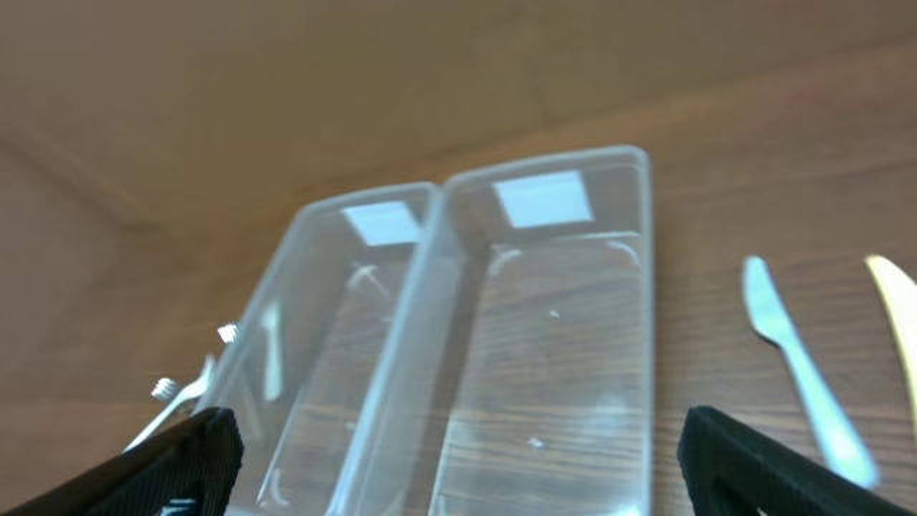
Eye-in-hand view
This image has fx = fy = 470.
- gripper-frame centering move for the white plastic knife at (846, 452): Right by 0.236 m, down by 0.152 m.
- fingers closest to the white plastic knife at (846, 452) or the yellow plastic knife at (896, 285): The white plastic knife.
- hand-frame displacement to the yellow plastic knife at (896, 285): Right by 0.306 m, down by 0.081 m, forward by 0.214 m.
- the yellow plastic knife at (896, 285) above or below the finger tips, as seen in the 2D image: Above.
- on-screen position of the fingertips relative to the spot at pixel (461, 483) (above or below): Above.
